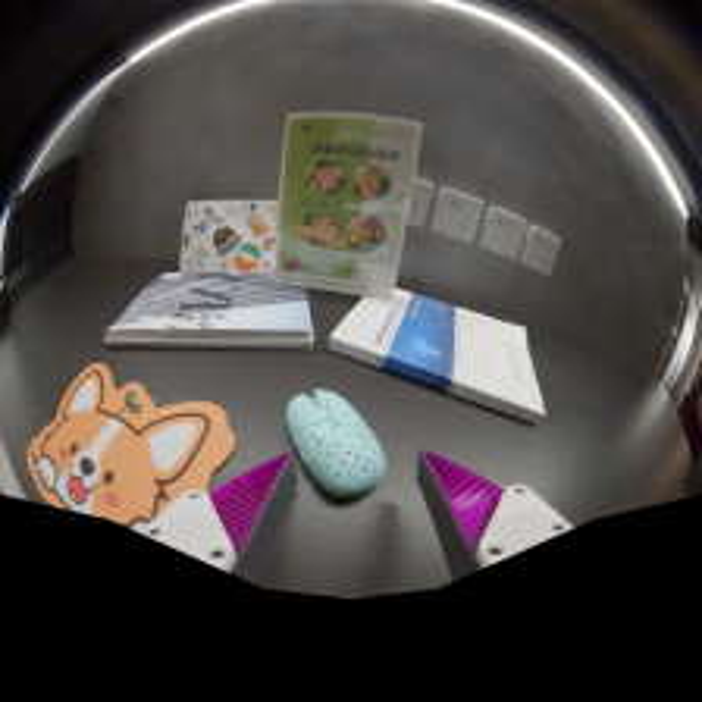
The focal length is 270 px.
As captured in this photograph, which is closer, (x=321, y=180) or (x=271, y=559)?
(x=271, y=559)

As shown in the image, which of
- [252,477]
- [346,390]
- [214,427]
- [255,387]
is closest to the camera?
[252,477]

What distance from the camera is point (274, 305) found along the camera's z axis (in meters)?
0.389

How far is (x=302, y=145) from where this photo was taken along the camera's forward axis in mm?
334

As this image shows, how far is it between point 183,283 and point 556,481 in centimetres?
62.1

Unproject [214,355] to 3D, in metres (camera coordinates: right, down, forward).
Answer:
(-0.161, 0.006, 0.294)

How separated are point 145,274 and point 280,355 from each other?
427 mm

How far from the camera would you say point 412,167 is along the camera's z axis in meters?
0.337

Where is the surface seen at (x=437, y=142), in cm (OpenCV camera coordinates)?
(15.3, -37.1, 36.4)

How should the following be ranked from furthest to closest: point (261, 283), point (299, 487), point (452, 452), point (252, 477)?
point (261, 283), point (452, 452), point (299, 487), point (252, 477)

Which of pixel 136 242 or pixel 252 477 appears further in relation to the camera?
pixel 136 242

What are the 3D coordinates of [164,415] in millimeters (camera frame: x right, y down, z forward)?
(-174, 60, 205)

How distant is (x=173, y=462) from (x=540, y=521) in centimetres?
23.8

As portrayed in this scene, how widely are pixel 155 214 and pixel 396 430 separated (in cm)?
69.1

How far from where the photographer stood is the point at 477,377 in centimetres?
31.6

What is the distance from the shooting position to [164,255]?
525 millimetres

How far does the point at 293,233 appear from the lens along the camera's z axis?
1.377ft

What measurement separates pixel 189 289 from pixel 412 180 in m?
0.396

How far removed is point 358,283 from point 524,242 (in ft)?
1.143

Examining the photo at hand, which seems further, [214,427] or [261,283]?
[261,283]

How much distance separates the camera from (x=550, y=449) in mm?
254

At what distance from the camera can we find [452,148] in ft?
1.202

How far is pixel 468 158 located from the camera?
1.216 ft
